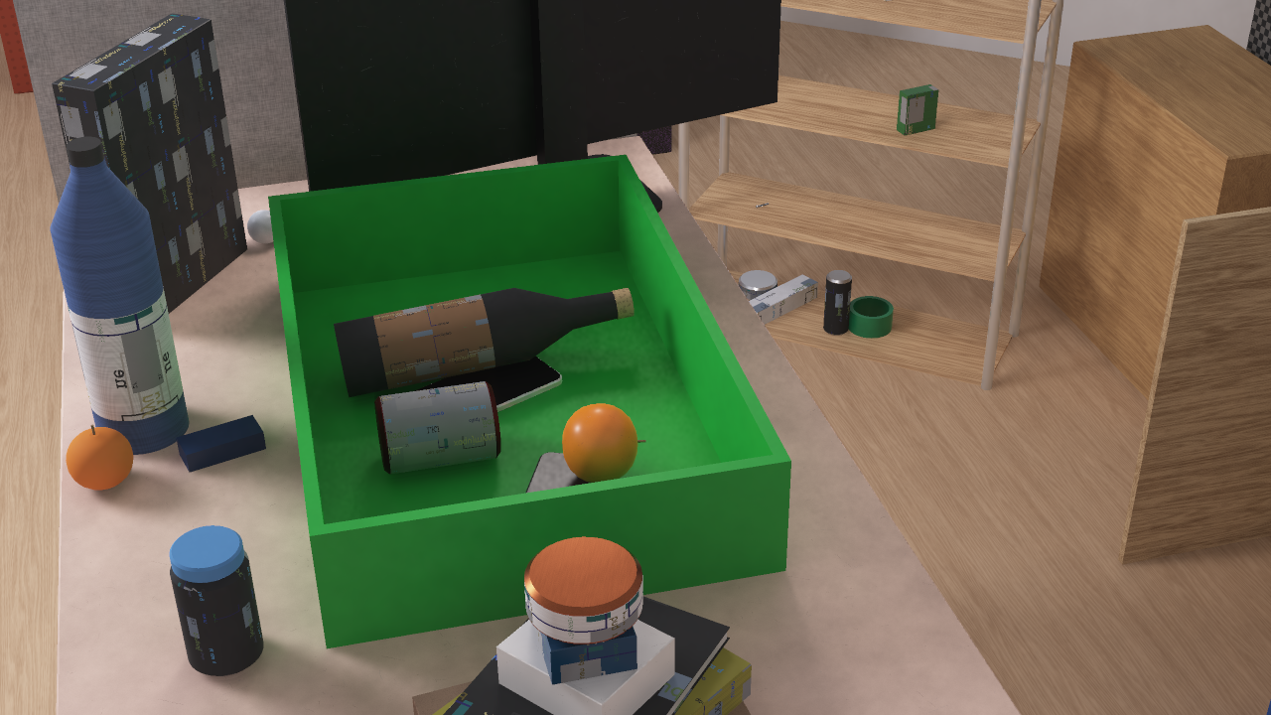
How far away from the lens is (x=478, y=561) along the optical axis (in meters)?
1.366

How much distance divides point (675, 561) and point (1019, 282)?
85.35 inches

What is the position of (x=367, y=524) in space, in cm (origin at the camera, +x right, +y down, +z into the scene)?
(-21.4, 13.4, 132.3)

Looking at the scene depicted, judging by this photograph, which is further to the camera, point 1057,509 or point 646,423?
point 1057,509

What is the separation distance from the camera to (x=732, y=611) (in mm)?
1411

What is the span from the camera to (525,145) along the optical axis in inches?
77.66

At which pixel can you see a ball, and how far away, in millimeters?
(260, 226), 1933 millimeters

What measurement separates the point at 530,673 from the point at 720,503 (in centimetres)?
26.0

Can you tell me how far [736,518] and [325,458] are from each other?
429 mm

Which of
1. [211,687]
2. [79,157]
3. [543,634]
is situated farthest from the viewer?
[79,157]

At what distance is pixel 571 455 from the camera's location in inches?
59.49

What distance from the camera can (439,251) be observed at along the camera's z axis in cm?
187.4

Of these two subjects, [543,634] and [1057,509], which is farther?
[1057,509]

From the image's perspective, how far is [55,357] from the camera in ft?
11.386

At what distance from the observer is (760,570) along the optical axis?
4.746 ft

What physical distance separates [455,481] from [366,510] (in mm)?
89

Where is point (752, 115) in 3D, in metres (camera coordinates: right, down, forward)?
(0.230, -0.476, 3.266)

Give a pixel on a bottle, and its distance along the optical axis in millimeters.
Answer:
(117,304), 1519 millimeters

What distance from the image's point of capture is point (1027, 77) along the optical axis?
296.1 cm
